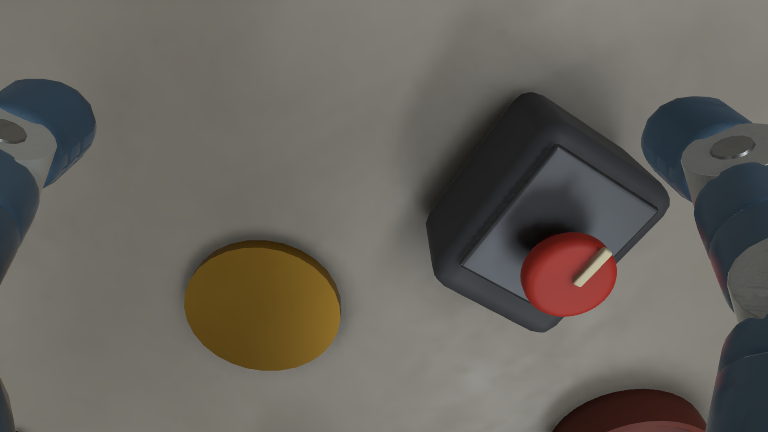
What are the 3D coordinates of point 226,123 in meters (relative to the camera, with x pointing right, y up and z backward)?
(-0.078, 0.046, -0.262)

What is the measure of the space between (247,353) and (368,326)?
0.247 feet

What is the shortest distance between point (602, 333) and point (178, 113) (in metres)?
0.274

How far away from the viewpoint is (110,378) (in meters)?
0.342

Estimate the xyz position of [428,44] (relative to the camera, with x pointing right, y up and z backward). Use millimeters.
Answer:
(21, 79, -245)

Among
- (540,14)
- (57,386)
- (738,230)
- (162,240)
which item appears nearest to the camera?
(738,230)

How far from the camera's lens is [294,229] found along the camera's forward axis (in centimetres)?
29.1

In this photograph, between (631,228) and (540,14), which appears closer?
(631,228)

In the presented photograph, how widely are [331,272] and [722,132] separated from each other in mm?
231

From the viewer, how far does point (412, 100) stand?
0.843 feet

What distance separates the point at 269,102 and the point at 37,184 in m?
0.171

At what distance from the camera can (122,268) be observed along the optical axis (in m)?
0.302

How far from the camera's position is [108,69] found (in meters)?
0.249

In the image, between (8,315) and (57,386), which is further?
(57,386)

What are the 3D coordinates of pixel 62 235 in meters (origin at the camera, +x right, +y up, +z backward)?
(-0.177, -0.011, -0.291)

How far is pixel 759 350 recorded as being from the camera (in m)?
0.062

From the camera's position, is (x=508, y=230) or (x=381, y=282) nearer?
(x=508, y=230)

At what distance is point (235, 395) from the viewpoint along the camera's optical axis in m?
0.350

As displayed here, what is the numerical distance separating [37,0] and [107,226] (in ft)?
0.376

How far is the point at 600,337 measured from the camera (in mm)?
329

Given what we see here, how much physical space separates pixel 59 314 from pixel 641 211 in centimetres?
32.1

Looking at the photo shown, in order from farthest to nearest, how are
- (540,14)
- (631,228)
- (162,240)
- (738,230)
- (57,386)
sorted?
1. (57,386)
2. (162,240)
3. (540,14)
4. (631,228)
5. (738,230)

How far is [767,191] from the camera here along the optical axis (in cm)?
8.0
